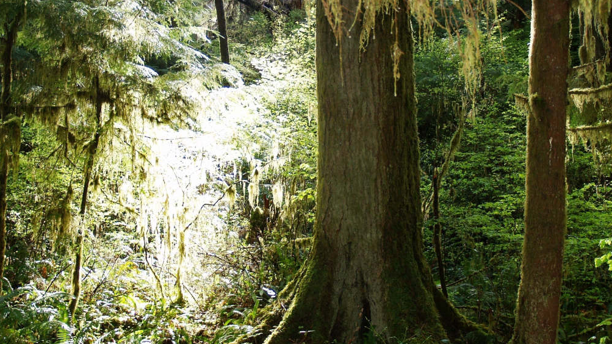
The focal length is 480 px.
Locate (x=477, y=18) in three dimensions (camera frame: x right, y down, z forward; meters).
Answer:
(0.73, -0.66, 2.09)

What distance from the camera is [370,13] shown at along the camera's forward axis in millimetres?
2324

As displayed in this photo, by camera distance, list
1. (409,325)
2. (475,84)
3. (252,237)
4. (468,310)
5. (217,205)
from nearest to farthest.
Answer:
1. (475,84)
2. (409,325)
3. (468,310)
4. (217,205)
5. (252,237)

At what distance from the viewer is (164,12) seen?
6.16 m

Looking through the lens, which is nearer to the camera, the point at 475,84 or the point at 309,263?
the point at 475,84

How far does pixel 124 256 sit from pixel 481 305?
5880mm

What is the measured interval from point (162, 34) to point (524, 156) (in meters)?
5.75

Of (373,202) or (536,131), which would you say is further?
(373,202)

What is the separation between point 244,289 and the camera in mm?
6306

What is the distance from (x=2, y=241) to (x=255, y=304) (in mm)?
2790

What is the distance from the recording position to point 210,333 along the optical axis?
17.7ft

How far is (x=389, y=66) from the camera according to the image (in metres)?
4.37

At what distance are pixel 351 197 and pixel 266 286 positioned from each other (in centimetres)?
238

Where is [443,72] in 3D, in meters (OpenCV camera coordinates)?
(3.35, -2.42, 11.90)

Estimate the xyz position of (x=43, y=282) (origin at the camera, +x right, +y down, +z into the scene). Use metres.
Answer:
(-3.56, 1.49, 6.28)

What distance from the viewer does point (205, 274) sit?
23.7 ft

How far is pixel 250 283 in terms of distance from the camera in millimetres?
6501

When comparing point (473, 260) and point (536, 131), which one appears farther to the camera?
point (473, 260)

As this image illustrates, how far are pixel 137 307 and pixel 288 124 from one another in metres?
5.81

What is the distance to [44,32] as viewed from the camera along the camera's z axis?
498 cm

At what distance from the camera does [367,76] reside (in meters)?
4.35

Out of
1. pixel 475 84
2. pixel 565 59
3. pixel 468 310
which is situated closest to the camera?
pixel 475 84

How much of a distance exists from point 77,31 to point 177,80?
1.13 metres
